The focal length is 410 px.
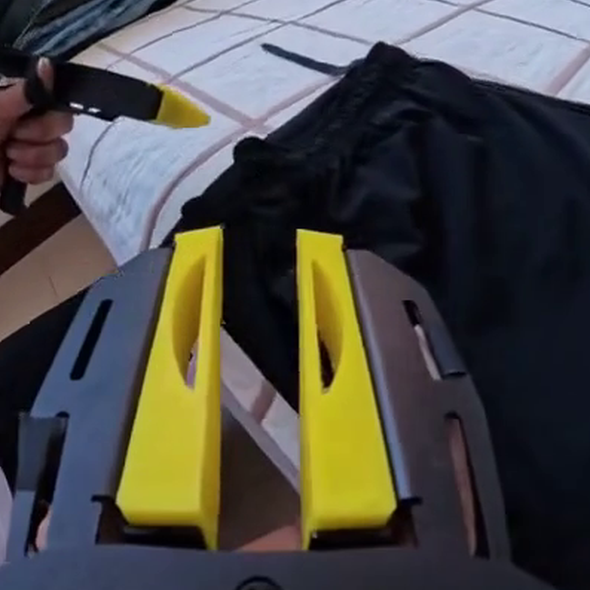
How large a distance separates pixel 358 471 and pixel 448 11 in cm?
73.6

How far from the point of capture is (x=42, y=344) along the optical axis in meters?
0.469

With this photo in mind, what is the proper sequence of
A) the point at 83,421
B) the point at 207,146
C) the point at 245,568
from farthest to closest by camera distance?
1. the point at 207,146
2. the point at 83,421
3. the point at 245,568

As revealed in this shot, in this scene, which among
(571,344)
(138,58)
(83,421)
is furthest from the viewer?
(138,58)

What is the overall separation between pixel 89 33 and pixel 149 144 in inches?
24.76

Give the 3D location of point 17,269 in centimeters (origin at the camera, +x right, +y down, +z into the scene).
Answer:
(-115.4, -10.3, 148.5)

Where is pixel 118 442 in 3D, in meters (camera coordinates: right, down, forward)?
(-0.031, 0.026, 0.066)

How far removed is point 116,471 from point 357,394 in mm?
46

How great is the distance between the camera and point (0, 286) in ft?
4.776

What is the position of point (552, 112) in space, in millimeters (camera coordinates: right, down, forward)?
(244, -169, 326)

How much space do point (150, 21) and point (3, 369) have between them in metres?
0.807

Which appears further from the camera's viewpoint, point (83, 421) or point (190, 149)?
point (190, 149)

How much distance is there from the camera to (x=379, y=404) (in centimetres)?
7.6

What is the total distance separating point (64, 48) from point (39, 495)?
1.057m

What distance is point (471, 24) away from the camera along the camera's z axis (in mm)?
516

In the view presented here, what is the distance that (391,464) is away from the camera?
0.068m

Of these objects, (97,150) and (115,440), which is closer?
(115,440)

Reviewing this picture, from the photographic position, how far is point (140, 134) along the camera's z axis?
474mm

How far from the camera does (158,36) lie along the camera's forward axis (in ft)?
2.292

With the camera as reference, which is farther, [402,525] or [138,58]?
[138,58]

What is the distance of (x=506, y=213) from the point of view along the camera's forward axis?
0.278m

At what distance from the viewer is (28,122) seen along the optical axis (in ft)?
0.777
